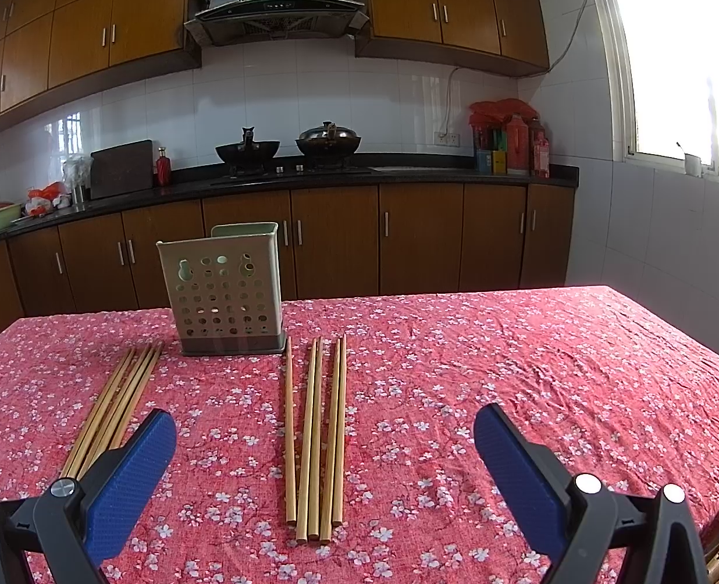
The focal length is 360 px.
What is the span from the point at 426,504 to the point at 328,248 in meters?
1.374

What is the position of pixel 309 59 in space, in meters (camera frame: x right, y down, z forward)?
(-0.249, -1.310, 1.702)

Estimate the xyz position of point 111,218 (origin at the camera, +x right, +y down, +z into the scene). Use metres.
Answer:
(-1.057, -0.333, 1.258)

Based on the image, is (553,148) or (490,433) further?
(553,148)

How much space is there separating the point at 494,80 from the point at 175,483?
2.524 m

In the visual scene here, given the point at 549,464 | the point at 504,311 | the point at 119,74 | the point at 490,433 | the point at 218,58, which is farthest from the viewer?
the point at 218,58

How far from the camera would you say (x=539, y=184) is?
5.346ft

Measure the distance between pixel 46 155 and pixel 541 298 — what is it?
2.585 meters

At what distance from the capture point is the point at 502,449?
0.089m

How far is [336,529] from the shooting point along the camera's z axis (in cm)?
19.5

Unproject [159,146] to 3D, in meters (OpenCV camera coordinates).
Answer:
(-1.105, -0.838, 1.679)

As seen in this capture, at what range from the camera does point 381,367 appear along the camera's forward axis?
0.381 m

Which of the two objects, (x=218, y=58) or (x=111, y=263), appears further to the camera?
(x=218, y=58)

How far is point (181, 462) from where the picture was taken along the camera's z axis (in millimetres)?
236

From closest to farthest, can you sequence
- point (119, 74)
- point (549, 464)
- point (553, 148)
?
point (549, 464), point (119, 74), point (553, 148)

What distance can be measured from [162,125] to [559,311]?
6.741 feet

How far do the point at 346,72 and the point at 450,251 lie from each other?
1.163 meters

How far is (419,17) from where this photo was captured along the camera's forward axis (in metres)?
1.412

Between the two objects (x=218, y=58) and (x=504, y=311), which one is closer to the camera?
(x=504, y=311)

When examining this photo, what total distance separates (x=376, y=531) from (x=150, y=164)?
2.053 meters

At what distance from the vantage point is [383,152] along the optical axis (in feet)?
6.468

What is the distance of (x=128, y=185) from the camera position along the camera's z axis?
1.642m

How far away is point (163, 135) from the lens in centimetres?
166.5
